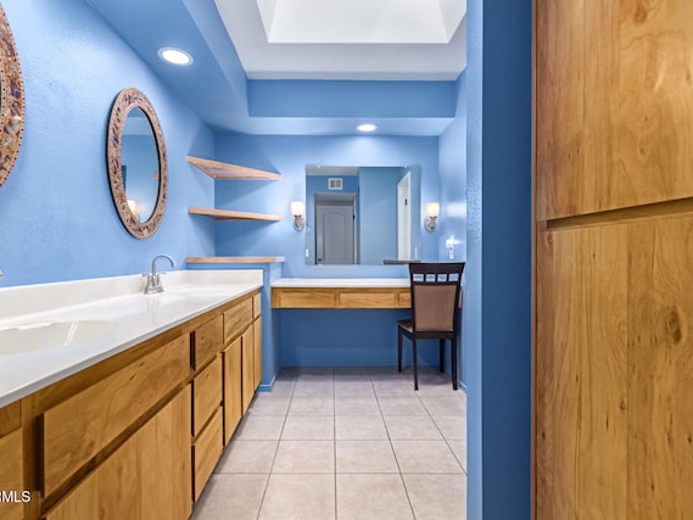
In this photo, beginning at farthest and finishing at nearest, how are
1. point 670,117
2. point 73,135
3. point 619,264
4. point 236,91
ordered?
point 236,91
point 73,135
point 619,264
point 670,117

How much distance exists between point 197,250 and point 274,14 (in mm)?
1900

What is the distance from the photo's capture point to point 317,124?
3103 millimetres

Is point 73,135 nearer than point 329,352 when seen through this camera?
Yes

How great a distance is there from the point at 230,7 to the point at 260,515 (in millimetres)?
2749

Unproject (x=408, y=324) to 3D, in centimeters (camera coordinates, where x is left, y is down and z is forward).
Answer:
(-54, 57, 302)

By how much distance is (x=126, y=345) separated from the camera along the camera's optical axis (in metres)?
0.81

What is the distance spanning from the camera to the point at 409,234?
3450mm

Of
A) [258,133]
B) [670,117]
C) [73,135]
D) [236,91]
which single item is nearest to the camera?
[670,117]

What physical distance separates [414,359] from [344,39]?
2525 mm

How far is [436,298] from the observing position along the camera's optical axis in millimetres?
2768

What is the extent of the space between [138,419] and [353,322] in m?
2.54

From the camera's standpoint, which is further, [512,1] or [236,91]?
[236,91]

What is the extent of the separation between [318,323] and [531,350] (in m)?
2.52

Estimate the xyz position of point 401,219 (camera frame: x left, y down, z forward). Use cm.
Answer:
(-55, -41, 346)

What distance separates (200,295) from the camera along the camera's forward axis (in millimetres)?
1842

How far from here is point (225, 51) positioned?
7.27 ft

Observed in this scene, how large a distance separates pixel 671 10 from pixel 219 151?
3335mm

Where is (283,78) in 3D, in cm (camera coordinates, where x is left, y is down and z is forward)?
(56, -158, 291)

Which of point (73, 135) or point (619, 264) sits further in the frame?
point (73, 135)

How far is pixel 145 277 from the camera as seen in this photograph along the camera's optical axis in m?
1.89

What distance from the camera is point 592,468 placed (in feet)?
2.42

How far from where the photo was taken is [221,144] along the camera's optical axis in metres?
3.30
